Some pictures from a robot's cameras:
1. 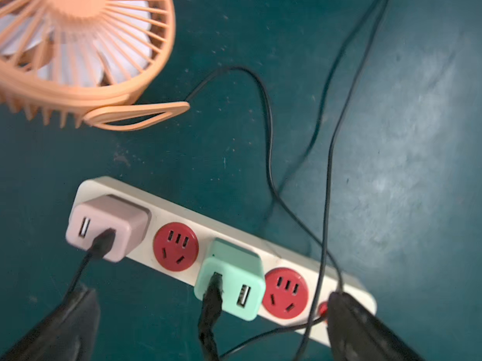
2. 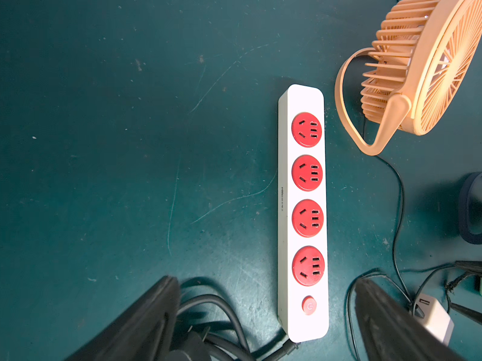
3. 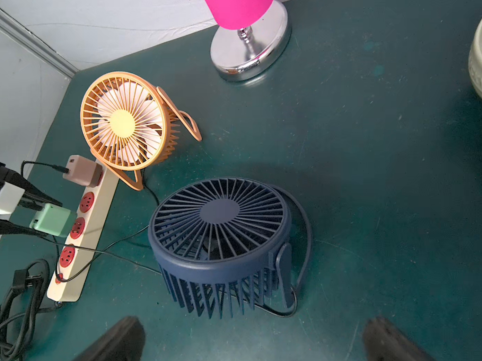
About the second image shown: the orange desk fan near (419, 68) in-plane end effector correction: right by 13.0 cm / up by 8.6 cm
